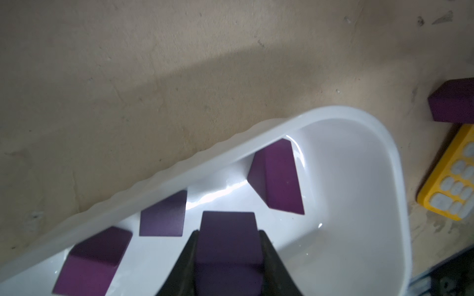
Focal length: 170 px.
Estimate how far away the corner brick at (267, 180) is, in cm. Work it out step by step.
Physical span: about 3.6 cm
Endpoints: (250, 184), (297, 175)
Apparent span = sqrt((297 - 250)^2 + (184 - 175)^2) = 48 px
Depth = focal length * physical span / apparent span = 170 * 3.6 / 48 = 12.8 cm
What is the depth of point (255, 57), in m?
0.126
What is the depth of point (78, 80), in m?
0.107
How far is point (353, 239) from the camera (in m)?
0.140
